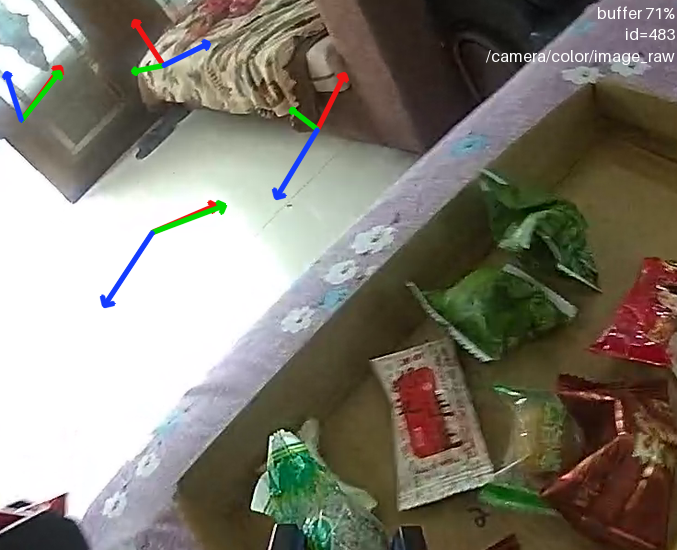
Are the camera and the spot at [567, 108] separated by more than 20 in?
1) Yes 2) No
2
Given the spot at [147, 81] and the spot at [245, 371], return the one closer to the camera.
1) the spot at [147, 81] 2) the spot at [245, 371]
2
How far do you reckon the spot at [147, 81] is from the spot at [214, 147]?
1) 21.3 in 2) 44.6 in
1
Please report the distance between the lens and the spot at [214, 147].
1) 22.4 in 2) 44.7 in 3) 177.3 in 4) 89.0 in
4
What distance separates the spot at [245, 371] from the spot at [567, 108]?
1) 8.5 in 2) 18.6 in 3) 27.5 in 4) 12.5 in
1
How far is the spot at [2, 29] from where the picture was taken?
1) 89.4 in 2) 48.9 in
1
